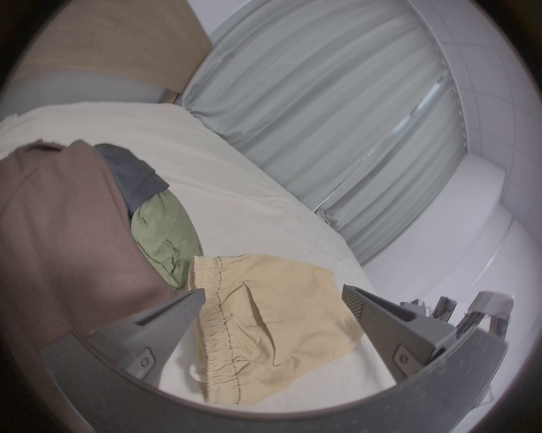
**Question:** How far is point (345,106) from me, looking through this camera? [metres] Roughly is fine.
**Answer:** The depth is 0.85 metres.

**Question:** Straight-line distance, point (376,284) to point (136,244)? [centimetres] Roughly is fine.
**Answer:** Roughly 239 centimetres in a straight line.

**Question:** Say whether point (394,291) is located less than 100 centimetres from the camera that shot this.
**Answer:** nope

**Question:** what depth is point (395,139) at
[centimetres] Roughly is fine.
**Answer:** 98 centimetres or so.

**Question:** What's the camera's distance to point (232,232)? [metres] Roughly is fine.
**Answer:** I'd say 0.32 metres.

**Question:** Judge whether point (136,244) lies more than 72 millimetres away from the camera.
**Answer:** yep

